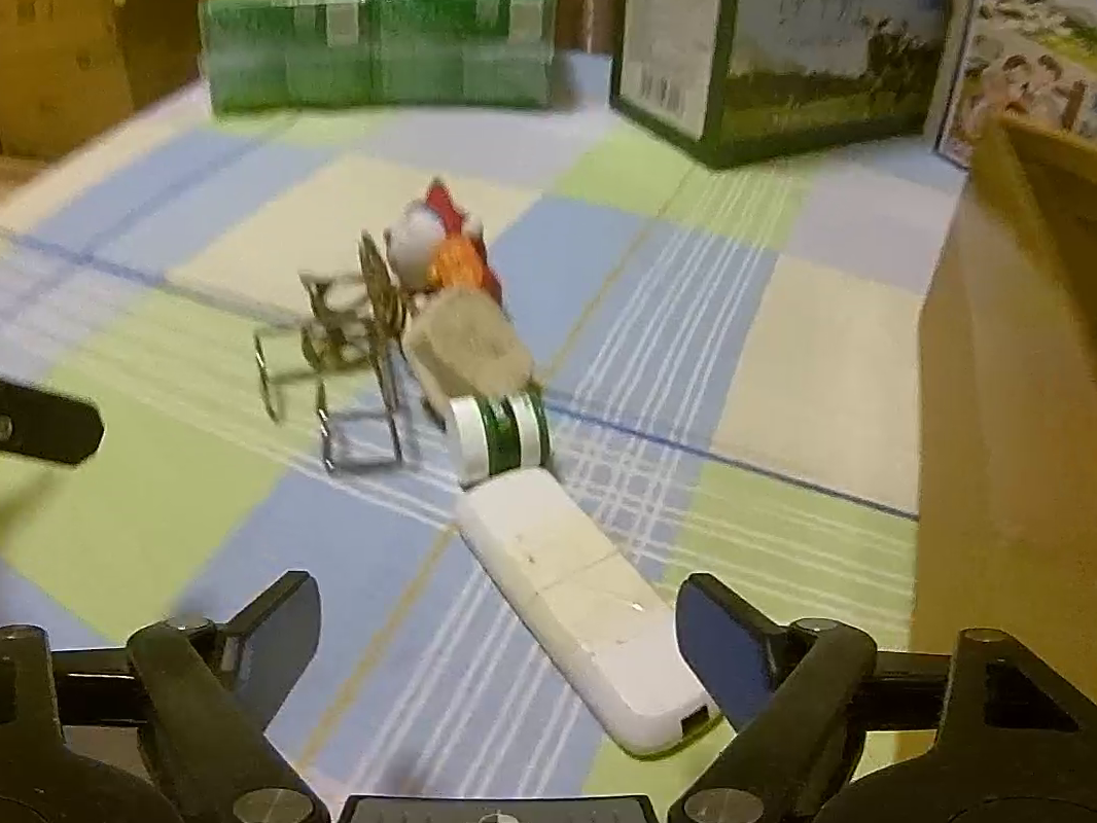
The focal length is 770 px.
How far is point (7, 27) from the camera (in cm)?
102.4
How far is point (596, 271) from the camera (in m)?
0.39
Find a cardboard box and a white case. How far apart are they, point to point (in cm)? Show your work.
Cardboard box: pixel (782, 3), depth ≈ 42.3 cm
White case: pixel (588, 607), depth ≈ 22.6 cm
Gap in the image plane ≈ 35.2 cm
Depth gap = 42.3 − 22.6 = 19.7 cm
Total distance = √(gap in the image plane² + depth gap²) = √(35.2² + 19.7²) = 40.3 cm
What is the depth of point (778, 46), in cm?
44.4
